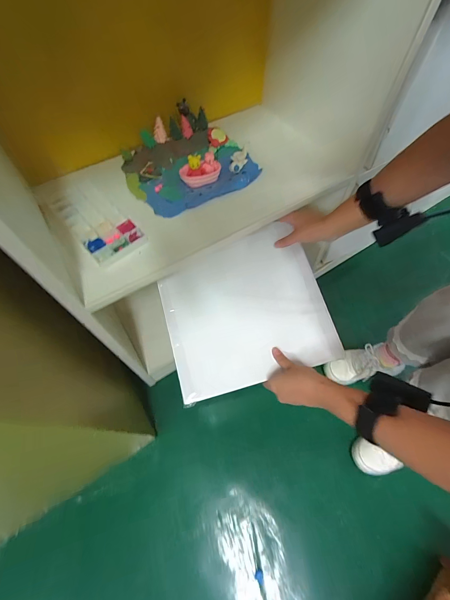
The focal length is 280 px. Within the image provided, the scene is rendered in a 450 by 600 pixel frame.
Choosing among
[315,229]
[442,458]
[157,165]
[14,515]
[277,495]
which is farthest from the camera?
[277,495]

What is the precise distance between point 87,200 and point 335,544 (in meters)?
1.007

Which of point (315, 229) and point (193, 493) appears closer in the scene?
point (315, 229)

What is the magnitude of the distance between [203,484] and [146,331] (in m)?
0.442

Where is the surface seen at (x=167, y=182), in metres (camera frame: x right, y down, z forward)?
(-0.113, -0.228, 0.541)

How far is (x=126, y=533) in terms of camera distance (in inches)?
27.87

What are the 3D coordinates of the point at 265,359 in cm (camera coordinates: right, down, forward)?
(7.3, 10.9, 51.1)

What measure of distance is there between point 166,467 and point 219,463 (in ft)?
0.486

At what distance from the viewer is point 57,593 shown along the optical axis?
624 millimetres

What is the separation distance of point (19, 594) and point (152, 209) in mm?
877

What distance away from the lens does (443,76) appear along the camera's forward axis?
0.559m

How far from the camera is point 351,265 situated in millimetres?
1067

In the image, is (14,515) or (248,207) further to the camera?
(14,515)

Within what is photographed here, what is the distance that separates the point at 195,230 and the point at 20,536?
83.4 centimetres

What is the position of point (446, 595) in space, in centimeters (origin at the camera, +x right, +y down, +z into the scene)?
(50.6, 67.5, 63.5)

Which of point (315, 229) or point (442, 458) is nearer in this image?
point (442, 458)

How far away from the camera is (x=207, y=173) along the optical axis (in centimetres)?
53.7

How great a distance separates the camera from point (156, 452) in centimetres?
77.0

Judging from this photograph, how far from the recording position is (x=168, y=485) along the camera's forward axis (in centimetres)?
74.7

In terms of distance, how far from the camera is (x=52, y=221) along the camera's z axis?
0.481 metres

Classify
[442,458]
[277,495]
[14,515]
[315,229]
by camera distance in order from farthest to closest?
[277,495] → [14,515] → [315,229] → [442,458]

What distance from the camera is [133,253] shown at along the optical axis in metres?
0.465

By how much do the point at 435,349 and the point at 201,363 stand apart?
0.443 metres
